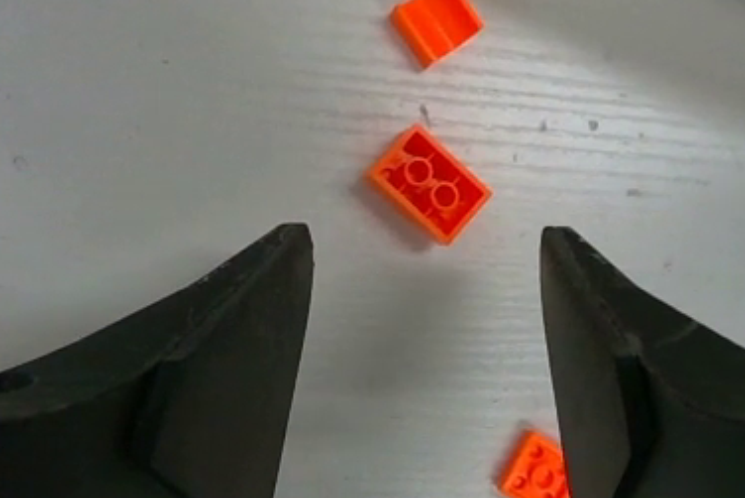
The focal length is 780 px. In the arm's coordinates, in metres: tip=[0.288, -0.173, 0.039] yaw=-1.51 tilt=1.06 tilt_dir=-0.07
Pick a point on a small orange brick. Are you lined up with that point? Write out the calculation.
Small orange brick: pixel (533, 483)
Spot straight below the gripper: (408, 249)
Offset right in the picture ≈ 0.030 m
Offset up in the picture ≈ -0.054 m
Picture right, in the arm's axes = (cos(yaw), sin(yaw)) = (cos(-1.51), sin(-1.51)) = (0.061, -0.998)
Picture up, in the arm's axes = (-sin(yaw), cos(yaw)) = (0.998, 0.061)
Move = offset right × picture right + offset up × picture up = 0.030 × (0.061, -0.998) + (-0.054) × (0.998, 0.061) = (-0.052, -0.033) m
Target = tip + move = (0.288, -0.173) + (-0.052, -0.033) = (0.236, -0.206) m
Distance to move = √((-0.052)² + (-0.033)²) = 0.062 m
Lined up (within 0.02 m)? 0.062 ≥ 0.02, so no
